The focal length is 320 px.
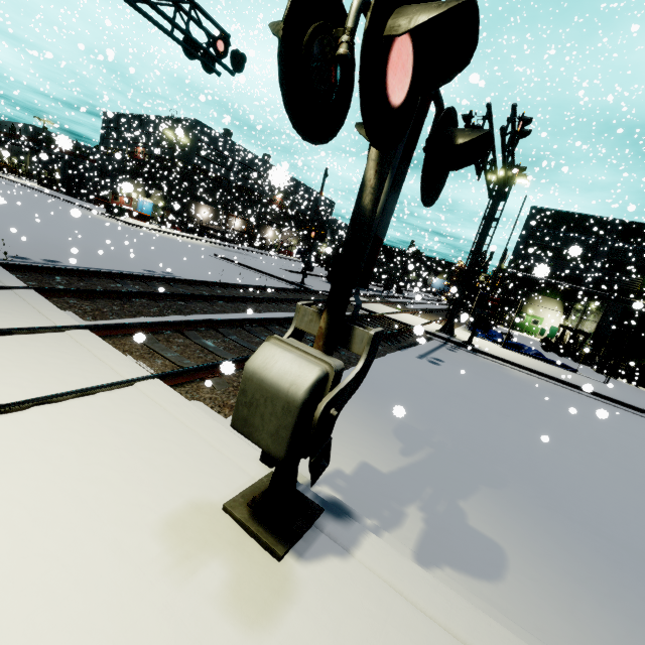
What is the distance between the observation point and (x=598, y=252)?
36.6m

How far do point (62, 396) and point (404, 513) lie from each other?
4202 millimetres

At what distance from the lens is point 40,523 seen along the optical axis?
7.69 ft

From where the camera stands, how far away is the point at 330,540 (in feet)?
9.51

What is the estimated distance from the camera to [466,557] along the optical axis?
350cm

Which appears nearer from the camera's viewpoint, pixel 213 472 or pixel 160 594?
pixel 160 594

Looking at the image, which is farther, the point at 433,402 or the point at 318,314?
the point at 433,402

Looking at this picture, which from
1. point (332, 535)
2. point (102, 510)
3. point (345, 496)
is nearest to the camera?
point (102, 510)

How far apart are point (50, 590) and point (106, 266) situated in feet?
40.8

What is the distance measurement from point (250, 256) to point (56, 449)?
118ft

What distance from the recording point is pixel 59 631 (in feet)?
5.95

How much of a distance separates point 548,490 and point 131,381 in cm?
674

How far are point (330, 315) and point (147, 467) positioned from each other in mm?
2348

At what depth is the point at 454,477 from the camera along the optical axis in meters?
4.95

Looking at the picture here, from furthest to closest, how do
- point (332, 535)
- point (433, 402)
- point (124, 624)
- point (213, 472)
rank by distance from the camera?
point (433, 402) → point (213, 472) → point (332, 535) → point (124, 624)

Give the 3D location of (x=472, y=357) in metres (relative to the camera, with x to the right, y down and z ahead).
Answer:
(7.11, 1.65, 15.31)

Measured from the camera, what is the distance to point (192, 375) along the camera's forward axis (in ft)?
17.3

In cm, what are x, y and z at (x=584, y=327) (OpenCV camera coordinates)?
(2367, 41, 2919)

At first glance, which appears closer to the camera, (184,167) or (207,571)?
(207,571)

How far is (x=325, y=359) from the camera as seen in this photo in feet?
7.46

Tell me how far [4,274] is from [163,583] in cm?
821

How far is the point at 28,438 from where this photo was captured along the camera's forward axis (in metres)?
3.05

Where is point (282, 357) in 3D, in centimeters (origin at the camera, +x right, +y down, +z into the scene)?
(-28, 25, 228)
